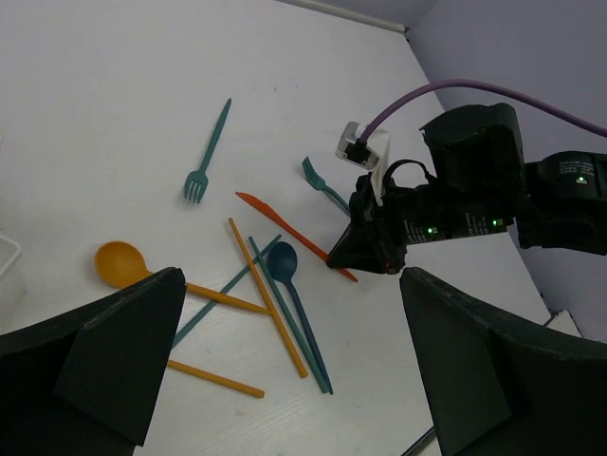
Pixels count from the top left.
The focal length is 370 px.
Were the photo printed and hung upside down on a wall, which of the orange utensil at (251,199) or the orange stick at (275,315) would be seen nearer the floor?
the orange utensil

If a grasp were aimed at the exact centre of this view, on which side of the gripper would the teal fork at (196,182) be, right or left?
left

